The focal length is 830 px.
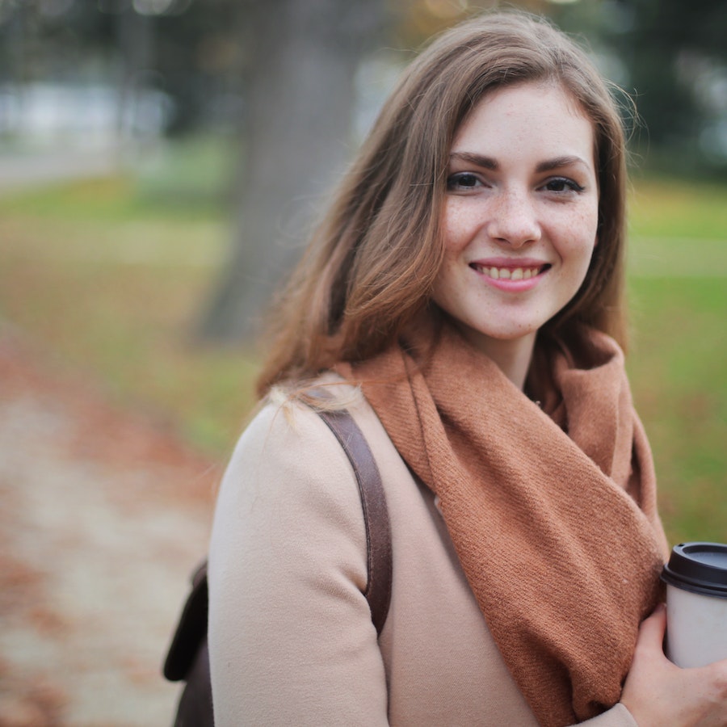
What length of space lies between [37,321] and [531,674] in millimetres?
9926

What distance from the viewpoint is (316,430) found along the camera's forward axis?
167cm

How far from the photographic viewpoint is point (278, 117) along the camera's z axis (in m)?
8.79

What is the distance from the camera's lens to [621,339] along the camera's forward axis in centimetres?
248

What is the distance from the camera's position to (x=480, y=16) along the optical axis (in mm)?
2264

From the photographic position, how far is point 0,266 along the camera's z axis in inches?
533

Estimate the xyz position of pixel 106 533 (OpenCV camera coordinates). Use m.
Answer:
(-1.52, 1.01, 4.92)

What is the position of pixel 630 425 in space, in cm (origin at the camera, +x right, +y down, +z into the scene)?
(68, 16, 210)

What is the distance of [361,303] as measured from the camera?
196 cm

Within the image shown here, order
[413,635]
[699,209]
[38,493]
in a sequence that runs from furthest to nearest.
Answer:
[699,209]
[38,493]
[413,635]

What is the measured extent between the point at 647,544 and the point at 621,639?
21cm

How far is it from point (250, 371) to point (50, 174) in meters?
24.3

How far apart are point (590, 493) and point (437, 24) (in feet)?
77.3

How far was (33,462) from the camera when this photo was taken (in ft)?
19.2

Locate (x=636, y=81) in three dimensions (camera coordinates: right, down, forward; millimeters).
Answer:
(9133, -9403, 27734)

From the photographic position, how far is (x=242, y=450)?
1.73m

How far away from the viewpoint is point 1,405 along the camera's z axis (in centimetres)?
706

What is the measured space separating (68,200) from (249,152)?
1517cm

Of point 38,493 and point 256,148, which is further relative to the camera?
point 256,148

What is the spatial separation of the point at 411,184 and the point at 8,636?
10.1ft

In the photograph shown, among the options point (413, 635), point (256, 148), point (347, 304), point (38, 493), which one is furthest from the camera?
point (256, 148)

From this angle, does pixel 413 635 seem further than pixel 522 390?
No

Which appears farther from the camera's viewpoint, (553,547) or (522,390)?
(522,390)
